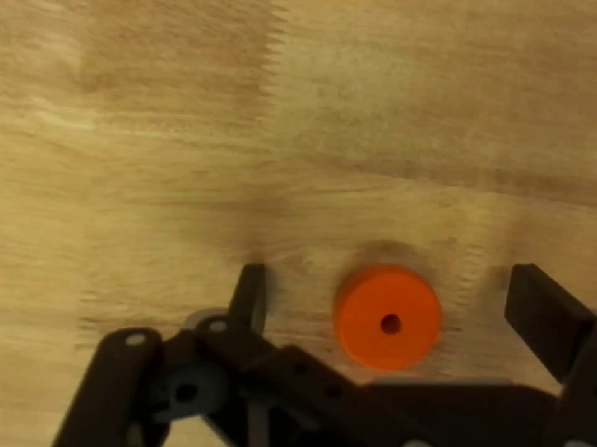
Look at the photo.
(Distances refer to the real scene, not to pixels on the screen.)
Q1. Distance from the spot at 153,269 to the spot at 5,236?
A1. 47 millimeters.

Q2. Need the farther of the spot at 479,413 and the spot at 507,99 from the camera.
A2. The spot at 507,99.

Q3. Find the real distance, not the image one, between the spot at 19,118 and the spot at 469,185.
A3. 146 millimeters.

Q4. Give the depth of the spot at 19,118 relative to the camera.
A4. 140 millimeters.

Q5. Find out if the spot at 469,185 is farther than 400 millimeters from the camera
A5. No.

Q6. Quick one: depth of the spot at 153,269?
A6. 153 millimeters.

